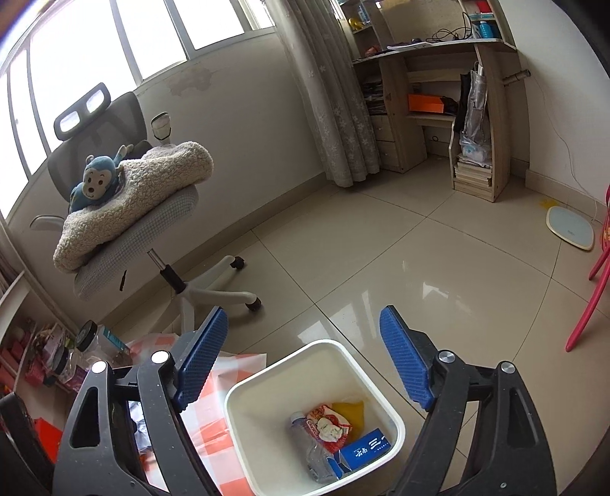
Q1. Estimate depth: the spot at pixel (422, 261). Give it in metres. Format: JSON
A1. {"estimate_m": 0.750}

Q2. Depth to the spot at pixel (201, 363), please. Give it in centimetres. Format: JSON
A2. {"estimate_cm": 8.1}

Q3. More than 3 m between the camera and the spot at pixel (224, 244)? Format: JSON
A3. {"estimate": false}

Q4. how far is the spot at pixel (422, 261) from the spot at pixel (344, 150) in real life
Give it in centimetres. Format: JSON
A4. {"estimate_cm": 74.4}

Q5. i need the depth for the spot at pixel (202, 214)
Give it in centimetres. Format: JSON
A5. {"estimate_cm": 123.9}

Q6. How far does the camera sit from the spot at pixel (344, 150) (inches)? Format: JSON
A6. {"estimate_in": 46.4}

